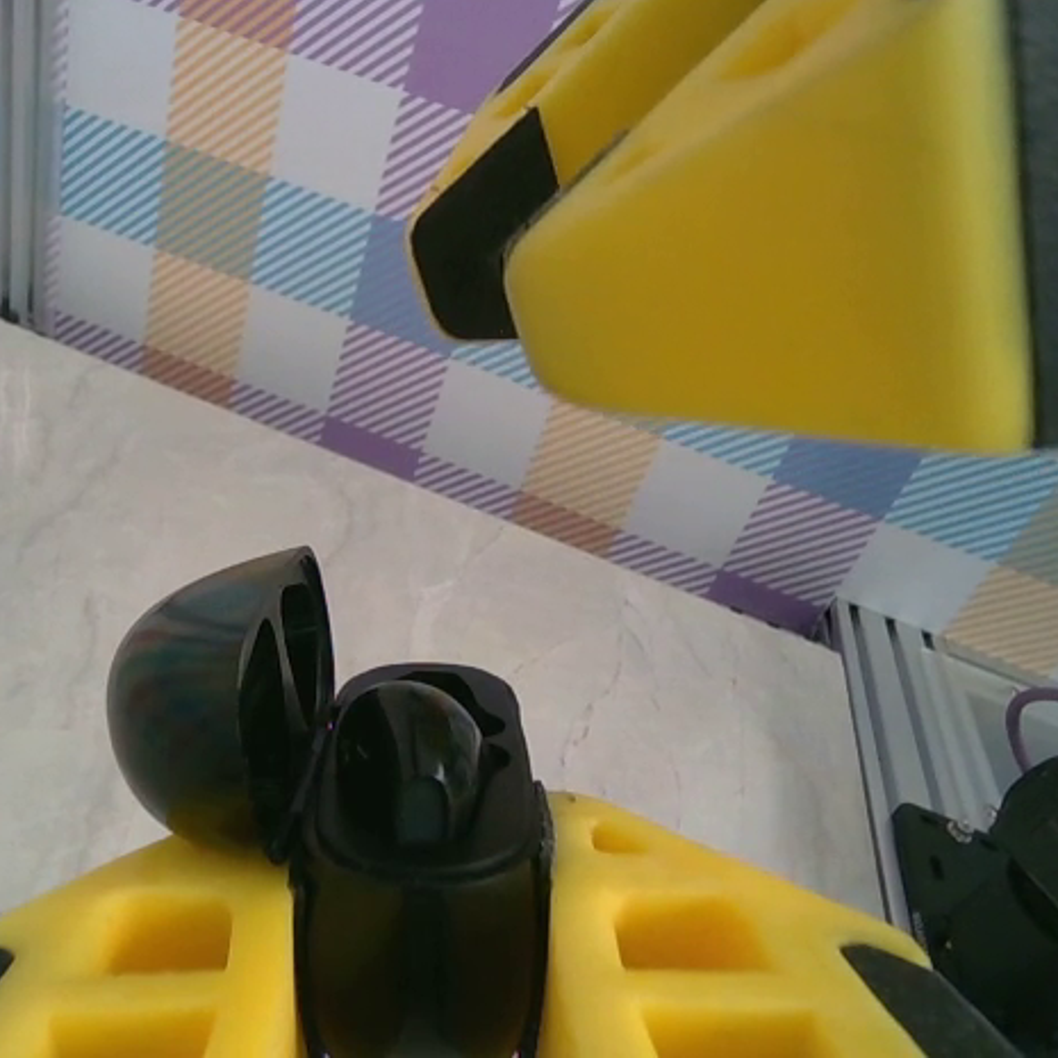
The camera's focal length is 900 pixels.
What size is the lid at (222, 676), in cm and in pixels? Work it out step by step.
Real span ≈ 2.6 cm
Edges: (183, 833), (253, 559)
Span in the image = √((253 - 183)² + (833 - 559)²) = 283 px
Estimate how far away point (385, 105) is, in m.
0.633
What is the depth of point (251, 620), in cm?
7.3
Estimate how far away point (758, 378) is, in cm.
7.1
